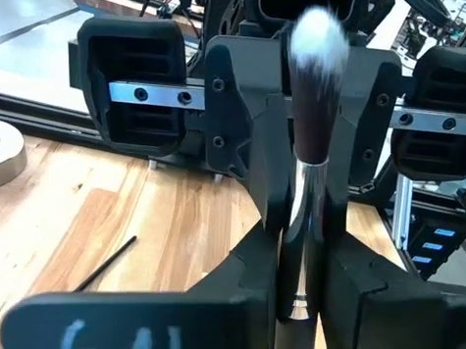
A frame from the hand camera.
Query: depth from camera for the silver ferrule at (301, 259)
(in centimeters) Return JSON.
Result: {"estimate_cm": 8.3}
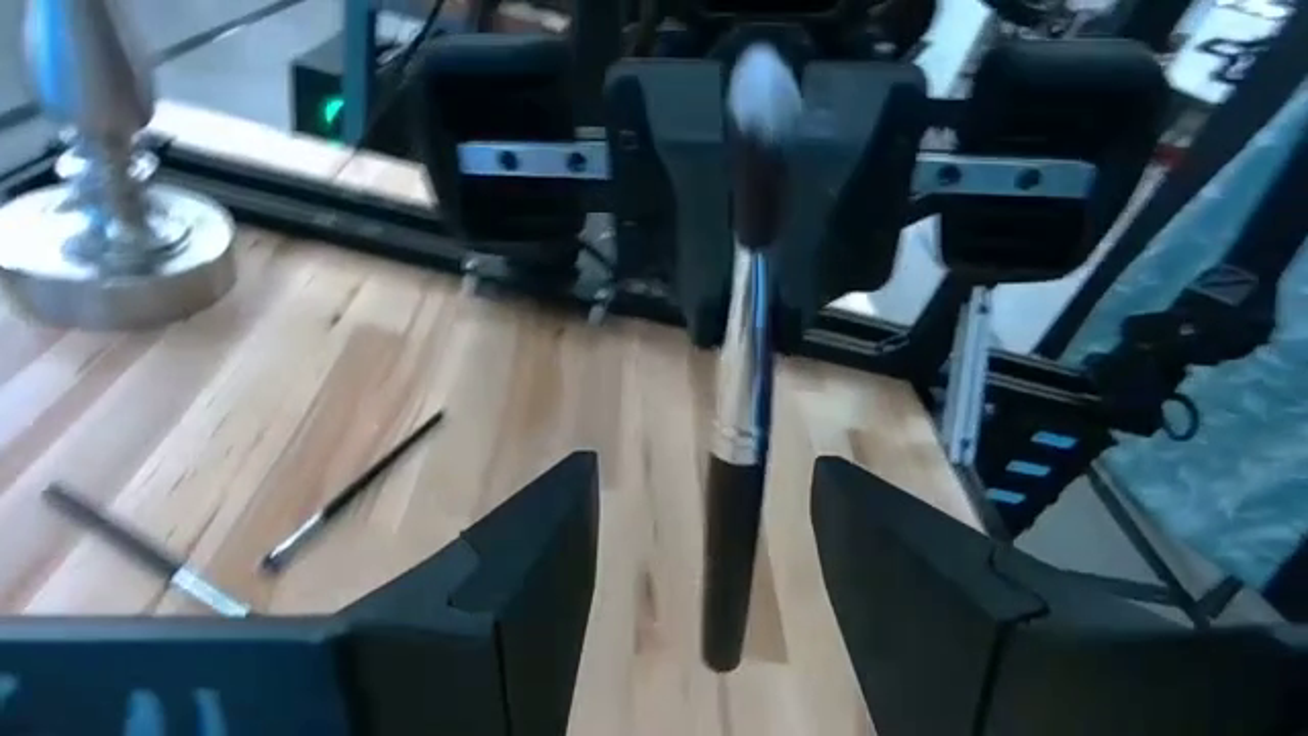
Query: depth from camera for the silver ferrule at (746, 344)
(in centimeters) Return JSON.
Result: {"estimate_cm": 12.3}
